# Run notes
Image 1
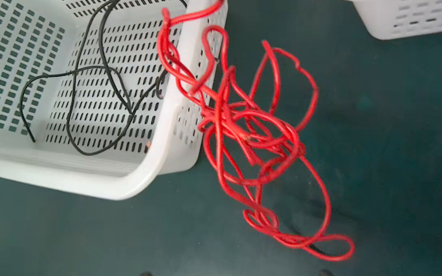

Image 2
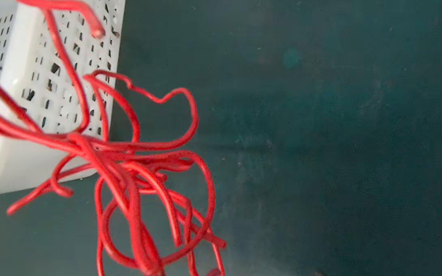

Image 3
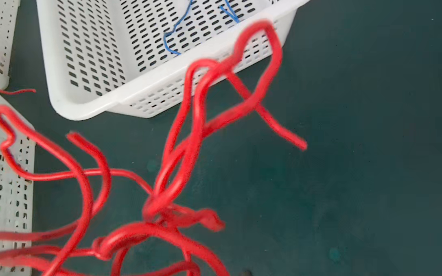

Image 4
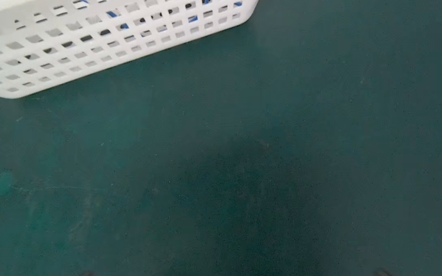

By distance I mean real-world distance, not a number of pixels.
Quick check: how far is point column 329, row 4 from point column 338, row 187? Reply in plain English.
The distance is about 13.9 cm.
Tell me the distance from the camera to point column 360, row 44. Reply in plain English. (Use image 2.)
About 17.7 cm.
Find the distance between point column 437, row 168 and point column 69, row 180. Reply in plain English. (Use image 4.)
Looks like 23.6 cm.
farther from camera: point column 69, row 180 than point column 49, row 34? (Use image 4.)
yes
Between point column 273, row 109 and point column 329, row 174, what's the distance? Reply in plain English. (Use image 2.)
The distance is about 5.5 cm.
